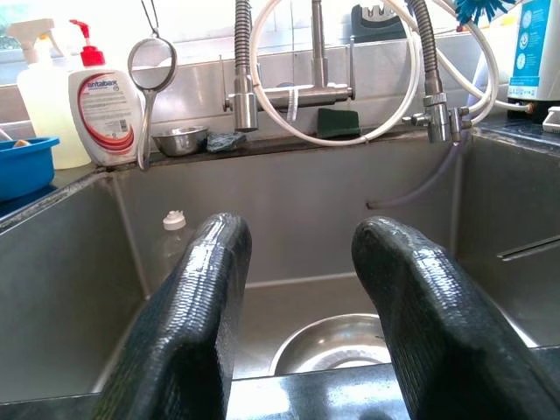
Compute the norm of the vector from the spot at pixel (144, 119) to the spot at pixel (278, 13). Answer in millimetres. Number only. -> 242
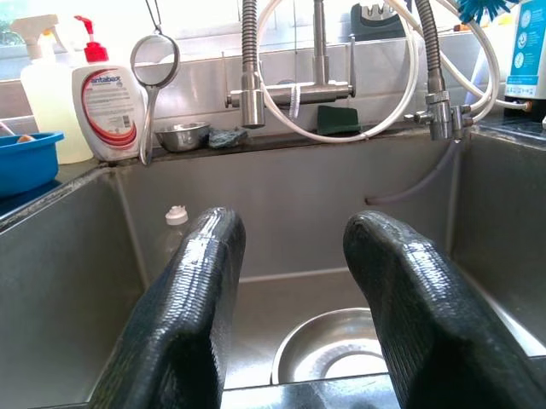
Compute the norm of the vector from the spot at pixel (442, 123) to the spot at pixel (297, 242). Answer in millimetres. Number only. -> 269
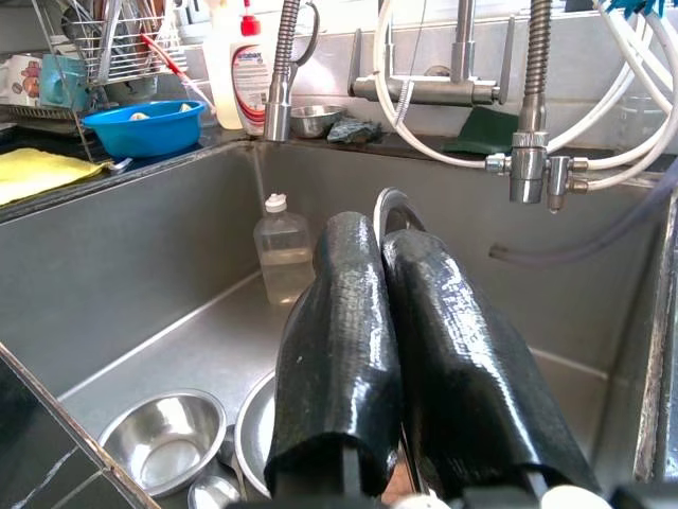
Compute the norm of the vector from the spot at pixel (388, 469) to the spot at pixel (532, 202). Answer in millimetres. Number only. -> 286
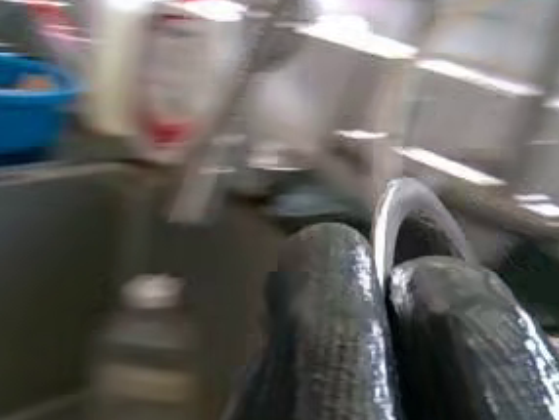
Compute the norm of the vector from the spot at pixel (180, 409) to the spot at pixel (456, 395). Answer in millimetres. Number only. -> 578
